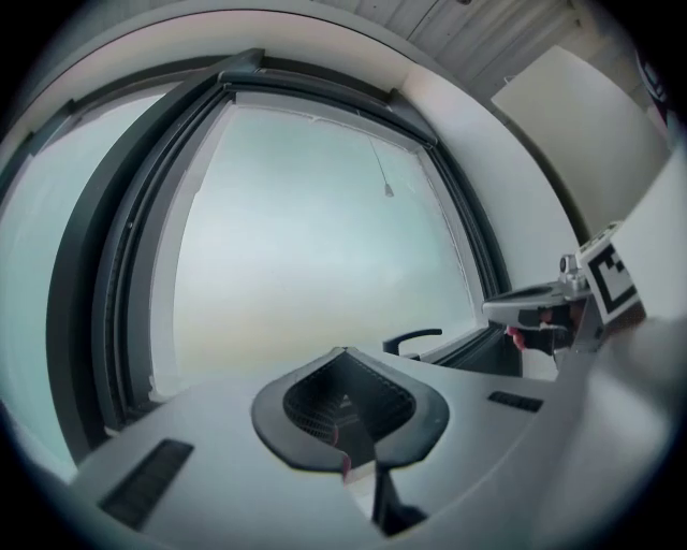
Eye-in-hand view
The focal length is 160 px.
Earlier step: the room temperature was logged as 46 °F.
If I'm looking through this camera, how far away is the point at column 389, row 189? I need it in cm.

42.8 centimeters.

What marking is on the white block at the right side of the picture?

a black square-shaped marker pattern

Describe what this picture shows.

A round wide-angle view shows a pale frosted-looking window with dark frames, with a grey gripper part with a dark opening in the foreground and a white block with a black marker on the right.

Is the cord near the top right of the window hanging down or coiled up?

The cord is hanging down.

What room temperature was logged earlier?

The room temperature was logged as 46 °F.

